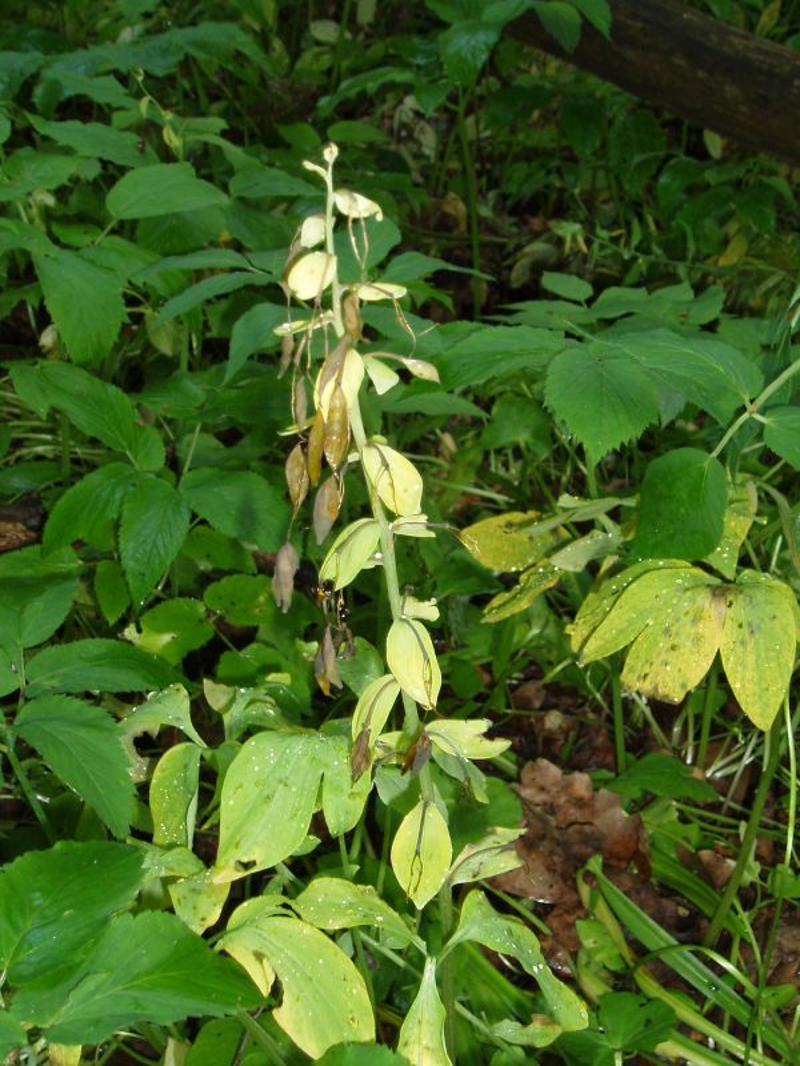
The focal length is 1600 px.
In this image, is the yellow-green leaf at (422, 853) narrower than 32mm? (Y/N)
Answer: Y
the dried seed pod at (336, 429) how wide
Tell me briefly.
Answer: Approximately 5mm.
How far is the dried seed pod at (336, 429) from me, looking through this camera? Tell me briefly.
Answer: 363mm.
What does the yellowing leaf at (678, 644) measure across? Tell me briefly.
Answer: About 22mm across.
The dried seed pod at (336, 429), length end to end? Tell me briefly.
Answer: close to 19mm
How do the yellowing leaf at (678, 644) and the broad green leaf at (138, 984) compare, which is closer to the camera? Tell me briefly.
Answer: Closer: the broad green leaf
